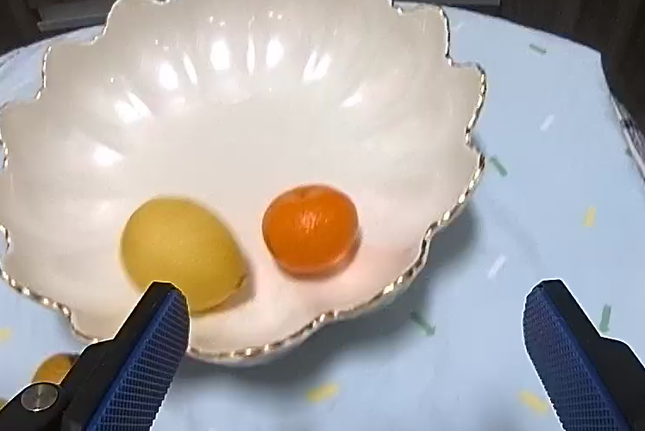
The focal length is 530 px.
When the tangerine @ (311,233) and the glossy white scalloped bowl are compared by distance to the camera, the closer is the tangerine.
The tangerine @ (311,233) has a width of 1.8 inches.
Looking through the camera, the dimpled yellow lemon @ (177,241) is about 8.9 inches away.
